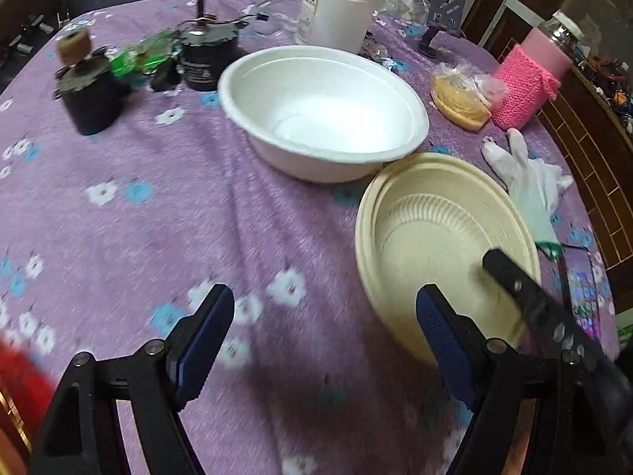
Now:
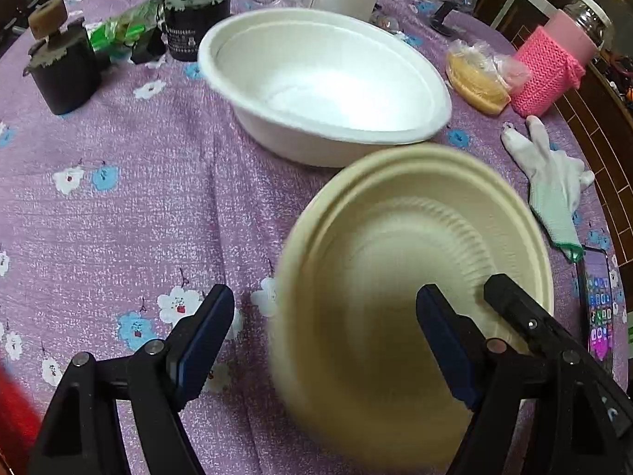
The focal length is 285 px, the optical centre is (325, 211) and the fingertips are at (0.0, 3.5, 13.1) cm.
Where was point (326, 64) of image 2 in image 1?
[324, 94]
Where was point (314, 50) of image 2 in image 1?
[314, 81]
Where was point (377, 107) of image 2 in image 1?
[368, 131]
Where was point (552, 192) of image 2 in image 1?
[529, 197]
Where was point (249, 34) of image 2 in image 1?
[259, 71]
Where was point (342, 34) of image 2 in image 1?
[337, 67]
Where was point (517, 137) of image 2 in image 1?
[495, 150]
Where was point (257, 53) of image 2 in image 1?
[266, 87]
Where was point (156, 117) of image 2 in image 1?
[179, 140]
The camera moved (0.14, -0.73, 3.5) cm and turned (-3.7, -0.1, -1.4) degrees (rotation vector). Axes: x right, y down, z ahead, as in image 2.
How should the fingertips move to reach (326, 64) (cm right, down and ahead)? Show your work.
Match in image 1: (324, 94)
Lens distortion: too large to triangulate
Depth ~ 19.0 cm
Right of the camera ~ 0.1 cm
Down from the camera ~ -10.7 cm
Offset = (right, down, depth) - fingertips = (0.1, -10.7, 19.0) - (0.0, 3.5, 13.1) = (0.1, -14.2, 5.9) cm
Is that point where the fingertips would close? no
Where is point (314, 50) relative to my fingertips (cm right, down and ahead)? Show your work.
Match in image 1: (314, 81)
Lens distortion: too large to triangulate
Depth ~ 18.5 cm
Right of the camera ~ -0.8 cm
Down from the camera ~ -11.8 cm
Offset = (right, down, depth) - fingertips = (-0.8, -11.8, 18.5) - (0.0, 3.5, 13.1) = (-0.8, -15.3, 5.4) cm
Is that point where the fingertips would close? no
